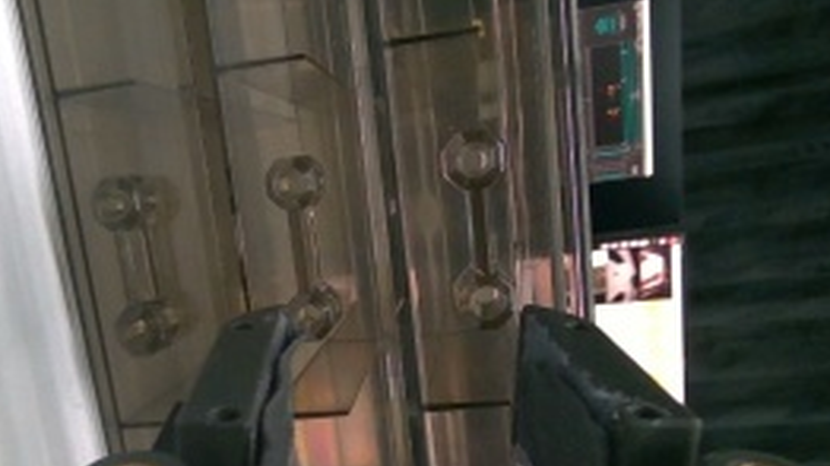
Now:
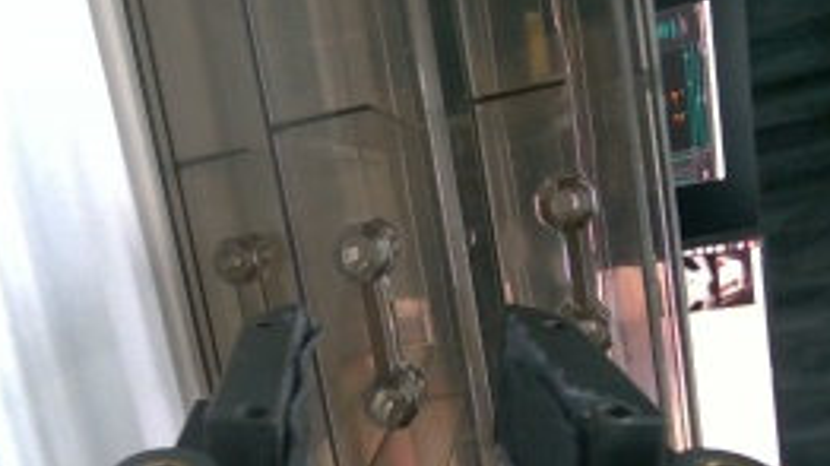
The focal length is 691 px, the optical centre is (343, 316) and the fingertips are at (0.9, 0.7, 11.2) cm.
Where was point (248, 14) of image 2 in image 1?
out of view
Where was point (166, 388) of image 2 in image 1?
[31, 338]
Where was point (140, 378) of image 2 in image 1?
out of view
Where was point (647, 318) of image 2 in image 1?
[552, 290]
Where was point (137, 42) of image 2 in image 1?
out of view
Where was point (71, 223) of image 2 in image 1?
out of view
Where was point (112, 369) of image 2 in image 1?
out of view
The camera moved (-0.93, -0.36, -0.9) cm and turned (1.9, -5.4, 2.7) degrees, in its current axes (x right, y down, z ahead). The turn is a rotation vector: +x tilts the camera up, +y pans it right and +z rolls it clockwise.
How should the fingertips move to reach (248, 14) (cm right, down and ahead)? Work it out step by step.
Same point in image 1: out of view, so can't triangulate
Depth by eye ≈ 14.4 cm
Right of the camera = (x − centre x) × depth ÷ focal length = (248 − 343) × 14.4 ÷ 691 = -2.0 cm
Down from the camera = (y − centre y) × depth ÷ focal length = (14 − 316) × 14.4 ÷ 691 = -6.3 cm
Offset = (right, down, depth) − fingertips = (-2.0, -6.3, 14.4) − (0.9, 0.7, 11.2) = (-2.9, -7.0, 3.2) cm
Between the fingers? no
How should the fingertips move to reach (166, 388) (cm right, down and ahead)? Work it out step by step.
Same point in image 1: (31, 338)
Lens distortion: small
Without the rotation = (31, 338) rotated by (-1.9, 5.4, -2.7) degrees = (108, 372)
Shift in x = 108 − 166 = -58 px
Pixels from centre = 108 − 343 = -235 px
Depth = (focal length × move right − pixels from centre × move ahead) ÷ shift = (691 × (-0.93) − (-235) × (-0.9)) ÷ (-58) = (-642.63 − 211.5) ÷ (-58) = -854.13 ÷ (-58) = 14.7 cm
Right of the camera = (x − centre x) × depth ÷ focal length = (166 − 343) × 14.7 ÷ 691 = -3.8 cm
Down from the camera = (y − centre y) × depth ÷ focal length = (388 − 316) × 14.7 ÷ 691 = 1.5 cm
Offset = (right, down, depth) − fingertips = (-3.8, 1.5, 14.7) − (0.9, 0.7, 11.2) = (-4.7, 0.8, 3.5) cm
Between the fingers? no
